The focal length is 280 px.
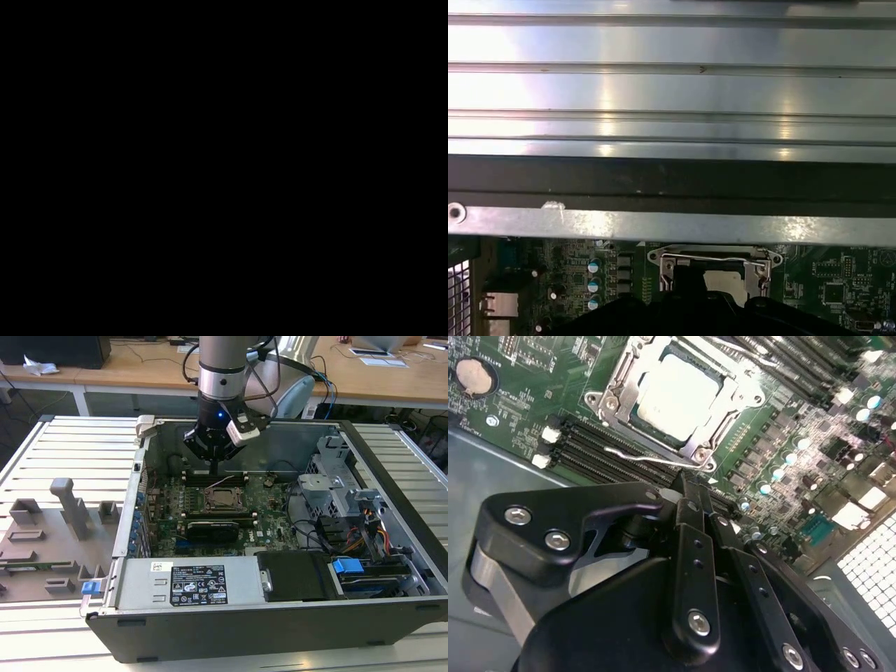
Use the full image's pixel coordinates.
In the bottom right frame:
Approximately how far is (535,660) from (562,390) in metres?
0.17

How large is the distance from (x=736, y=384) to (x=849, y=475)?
11.6cm

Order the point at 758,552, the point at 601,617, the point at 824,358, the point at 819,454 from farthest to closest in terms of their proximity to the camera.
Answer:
the point at 819,454 > the point at 824,358 > the point at 758,552 > the point at 601,617

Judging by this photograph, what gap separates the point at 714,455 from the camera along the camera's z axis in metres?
0.20

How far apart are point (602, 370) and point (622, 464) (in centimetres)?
6.3

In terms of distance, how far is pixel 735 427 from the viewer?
193mm

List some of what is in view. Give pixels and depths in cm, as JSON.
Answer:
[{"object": "cpu cover", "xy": [633, 378], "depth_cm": 16.9}]

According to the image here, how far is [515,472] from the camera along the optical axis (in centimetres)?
18.9

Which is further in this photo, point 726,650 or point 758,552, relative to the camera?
point 758,552

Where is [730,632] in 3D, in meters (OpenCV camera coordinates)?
(0.016, 0.034, 0.072)

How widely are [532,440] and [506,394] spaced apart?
3.3cm

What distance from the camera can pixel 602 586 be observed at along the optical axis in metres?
0.07

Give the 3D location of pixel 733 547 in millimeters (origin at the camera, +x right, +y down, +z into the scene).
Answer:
(24, 17, 109)

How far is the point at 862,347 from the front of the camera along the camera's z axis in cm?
15.6

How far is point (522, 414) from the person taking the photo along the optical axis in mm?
184

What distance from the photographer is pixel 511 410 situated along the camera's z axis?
183 mm

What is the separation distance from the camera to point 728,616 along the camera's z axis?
77mm

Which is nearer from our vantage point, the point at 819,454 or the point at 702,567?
the point at 702,567
